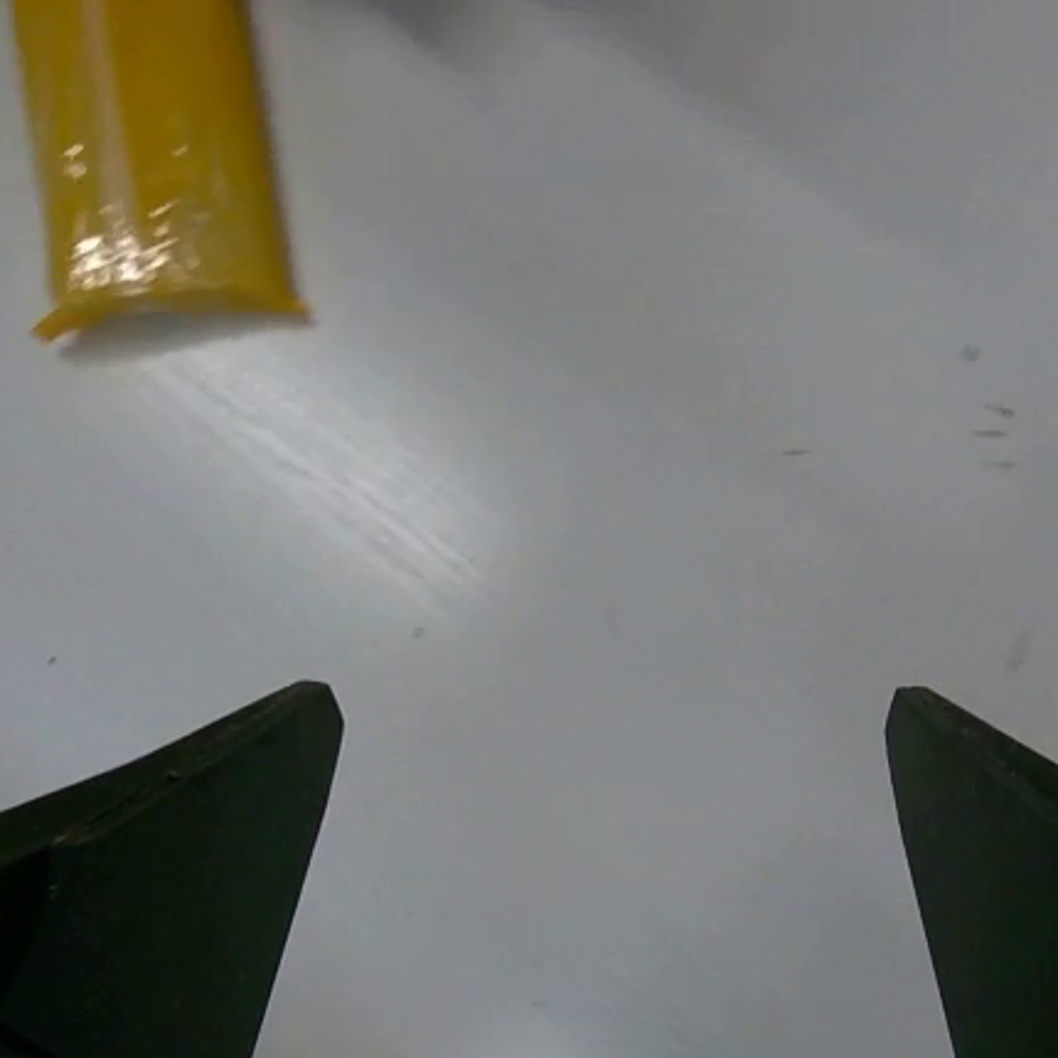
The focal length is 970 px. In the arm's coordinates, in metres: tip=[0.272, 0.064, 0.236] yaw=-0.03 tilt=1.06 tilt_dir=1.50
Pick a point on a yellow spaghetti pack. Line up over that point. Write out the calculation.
Yellow spaghetti pack: at (141, 84)
Going straight down, the gripper lands at: (586, 740)
Gap right in the image ≈ -0.175 m
Gap up in the image ≈ 0.245 m
Image right, in the arm's axes = (cos(yaw), sin(yaw)) = (cos(-0.03), sin(-0.03)) = (1.000, -0.030)
Image up, in the arm's axes = (-sin(yaw), cos(yaw)) = (0.030, 1.000)
Move = gap right × image right + gap up × image up = -0.175 × (1.000, -0.030) + 0.245 × (0.030, 1.000) = (-0.168, 0.250) m
Target = tip + move = (0.272, 0.064) + (-0.168, 0.250) = (0.104, 0.314) m
Length of the move = √((-0.168)² + 0.250²) = 0.301 m
Lined up already (within 0.02 m)? 0.301 ≥ 0.02, so no
